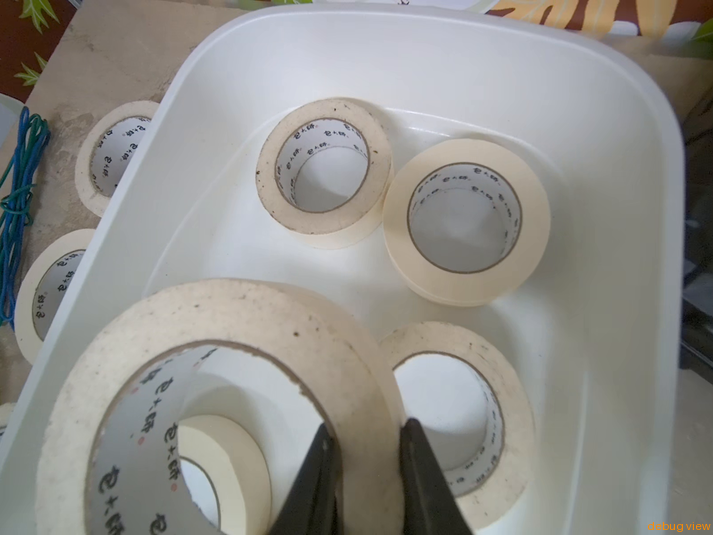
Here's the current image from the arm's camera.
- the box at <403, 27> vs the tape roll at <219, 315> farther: box
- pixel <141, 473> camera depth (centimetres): 10.6
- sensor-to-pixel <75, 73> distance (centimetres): 38.8
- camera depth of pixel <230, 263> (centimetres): 28.1
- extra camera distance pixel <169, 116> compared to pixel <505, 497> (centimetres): 4.7
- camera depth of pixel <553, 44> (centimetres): 17.8
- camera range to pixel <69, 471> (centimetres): 9.1
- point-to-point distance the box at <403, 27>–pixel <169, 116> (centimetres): 17.6
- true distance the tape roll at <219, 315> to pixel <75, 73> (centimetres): 49.5
